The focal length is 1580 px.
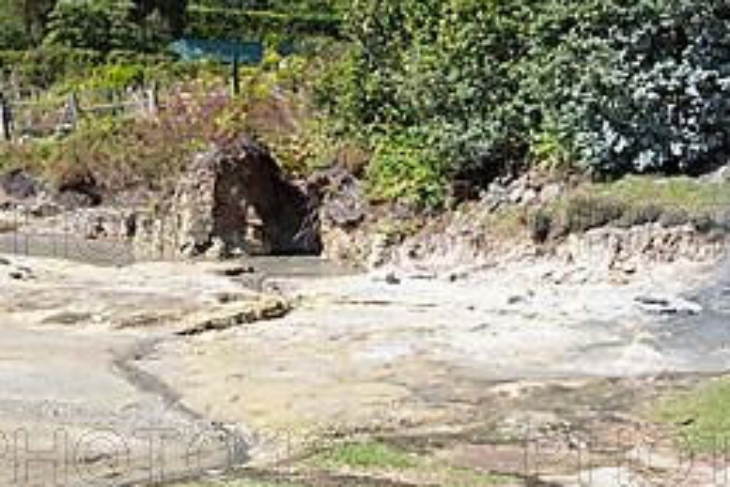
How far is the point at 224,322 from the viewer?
2352cm

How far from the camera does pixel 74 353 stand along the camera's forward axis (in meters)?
20.7

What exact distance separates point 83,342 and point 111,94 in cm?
2944

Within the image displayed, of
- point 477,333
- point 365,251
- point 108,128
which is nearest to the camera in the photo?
point 477,333

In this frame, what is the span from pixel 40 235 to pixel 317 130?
7.60m

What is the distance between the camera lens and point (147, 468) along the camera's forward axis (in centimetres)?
1519

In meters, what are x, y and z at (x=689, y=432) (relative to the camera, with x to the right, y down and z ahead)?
(3.28, 1.92, 16.33)

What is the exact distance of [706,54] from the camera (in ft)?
97.7

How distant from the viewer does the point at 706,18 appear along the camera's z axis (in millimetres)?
29669

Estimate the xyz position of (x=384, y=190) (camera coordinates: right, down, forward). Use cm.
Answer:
(43, -119, 3558)

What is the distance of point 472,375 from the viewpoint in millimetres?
19368

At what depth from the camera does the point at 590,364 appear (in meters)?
20.4

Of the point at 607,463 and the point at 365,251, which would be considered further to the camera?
the point at 365,251

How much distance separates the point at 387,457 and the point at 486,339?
732cm

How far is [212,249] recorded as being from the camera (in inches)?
1429

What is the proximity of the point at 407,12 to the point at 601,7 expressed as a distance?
716 centimetres

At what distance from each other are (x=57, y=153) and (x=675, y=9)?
21015 millimetres

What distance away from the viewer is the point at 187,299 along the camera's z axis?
2518 cm

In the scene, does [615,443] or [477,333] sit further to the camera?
[477,333]

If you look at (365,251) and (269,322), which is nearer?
(269,322)

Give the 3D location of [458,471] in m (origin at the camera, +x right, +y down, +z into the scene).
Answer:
(0.84, 2.06, 14.35)

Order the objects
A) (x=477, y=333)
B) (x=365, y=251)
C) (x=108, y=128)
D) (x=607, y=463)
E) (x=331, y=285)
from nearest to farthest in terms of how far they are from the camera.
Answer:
(x=607, y=463), (x=477, y=333), (x=331, y=285), (x=365, y=251), (x=108, y=128)

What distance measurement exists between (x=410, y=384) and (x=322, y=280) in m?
12.4
